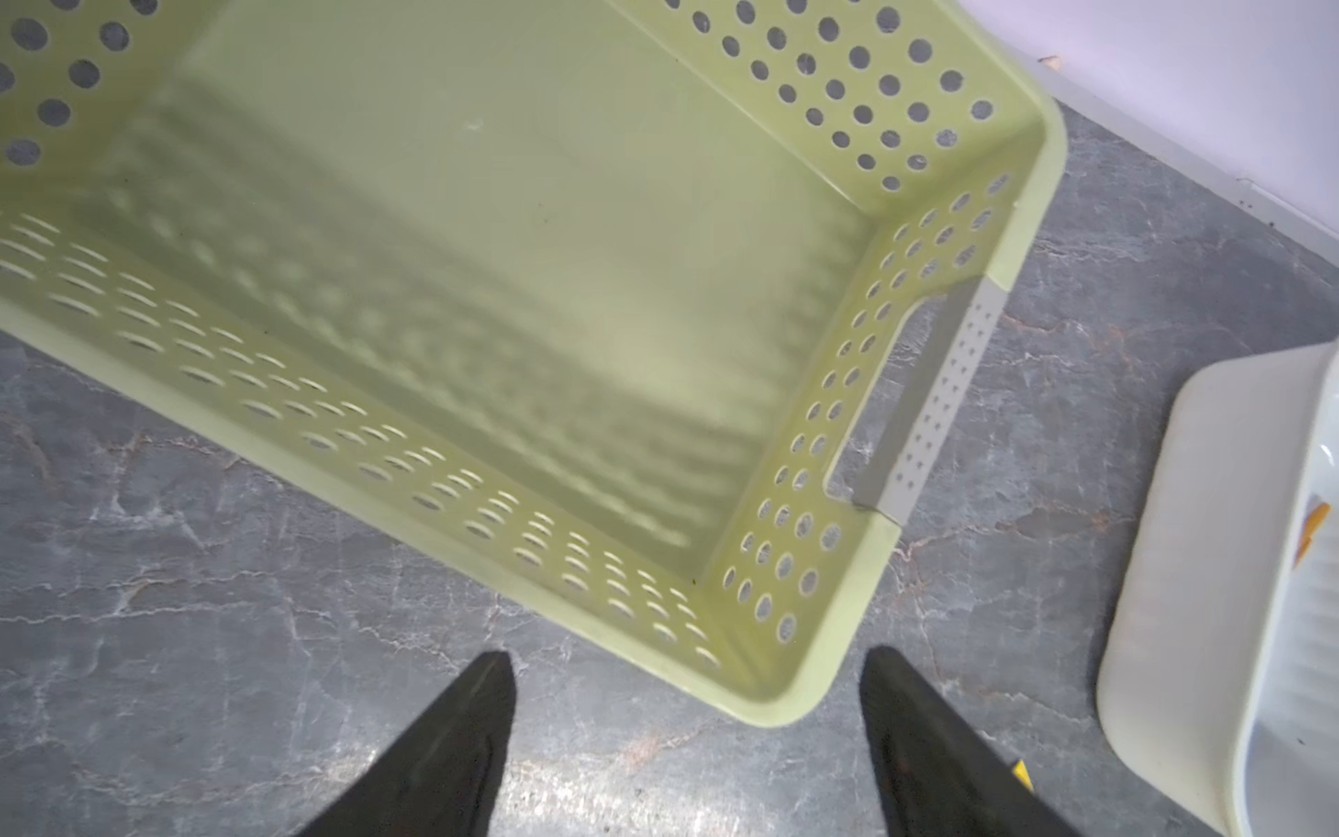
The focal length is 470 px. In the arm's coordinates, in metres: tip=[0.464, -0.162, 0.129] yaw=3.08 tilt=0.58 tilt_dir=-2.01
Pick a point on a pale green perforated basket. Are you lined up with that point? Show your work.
Pale green perforated basket: pixel (523, 263)
Where the gripper would land: (644, 624)
Offset right in the picture ≈ -0.038 m
Offset up in the picture ≈ 0.116 m
Picture right, in the arm's axes = (cos(yaw), sin(yaw)) = (cos(3.08), sin(3.08)) = (-0.998, 0.062)
Picture up, in the arm's axes = (-sin(yaw), cos(yaw)) = (-0.062, -0.998)
Move = offset right × picture right + offset up × picture up = -0.038 × (-0.998, 0.062) + 0.116 × (-0.062, -0.998) = (0.031, -0.118) m
Goal = tip + move = (0.464, -0.162) + (0.031, -0.118) = (0.495, -0.280) m
Distance to move = √(0.031² + (-0.118)²) = 0.122 m
Lined up (within 0.02 m)? 0.122 ≥ 0.02, so no
